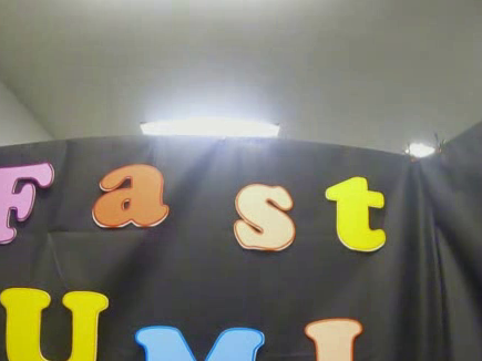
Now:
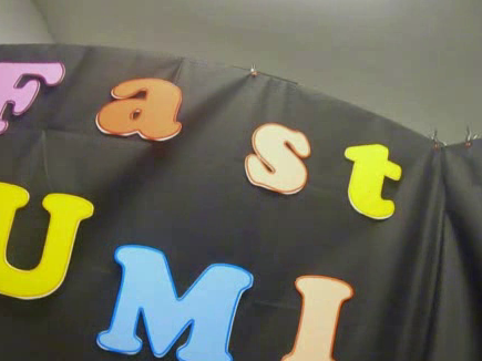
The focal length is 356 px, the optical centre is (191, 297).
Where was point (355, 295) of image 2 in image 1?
[364, 329]
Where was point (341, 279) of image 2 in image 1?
[348, 317]
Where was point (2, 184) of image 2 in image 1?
[24, 289]
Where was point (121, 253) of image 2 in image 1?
[140, 335]
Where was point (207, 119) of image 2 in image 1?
[191, 194]
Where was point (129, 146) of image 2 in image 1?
[126, 236]
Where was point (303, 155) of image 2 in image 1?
[286, 208]
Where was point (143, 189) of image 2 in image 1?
[148, 275]
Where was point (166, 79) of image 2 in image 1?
[145, 162]
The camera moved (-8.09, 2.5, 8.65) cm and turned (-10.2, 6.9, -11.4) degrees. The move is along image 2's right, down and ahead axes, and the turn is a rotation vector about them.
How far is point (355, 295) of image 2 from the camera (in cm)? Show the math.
In image 1: (364, 329)
Lens distortion: too large to triangulate
Depth by eye ≈ 89.9 cm
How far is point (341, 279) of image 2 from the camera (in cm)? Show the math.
In image 1: (348, 317)
Lens distortion: too large to triangulate
Depth by eye ≈ 89.9 cm
